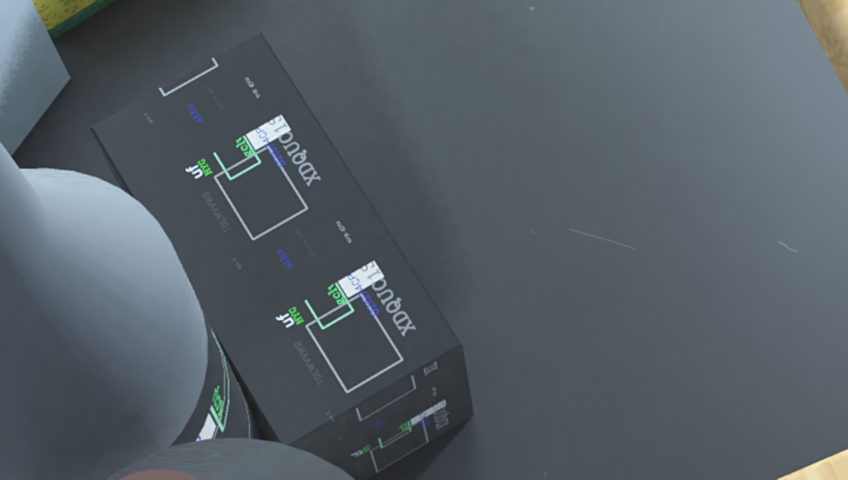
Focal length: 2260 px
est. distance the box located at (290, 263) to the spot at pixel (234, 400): 6.2 centimeters
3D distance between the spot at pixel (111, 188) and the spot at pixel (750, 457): 25.6 centimeters
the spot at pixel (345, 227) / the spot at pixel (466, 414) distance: 8.3 centimeters
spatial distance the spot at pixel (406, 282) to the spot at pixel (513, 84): 12.5 centimeters
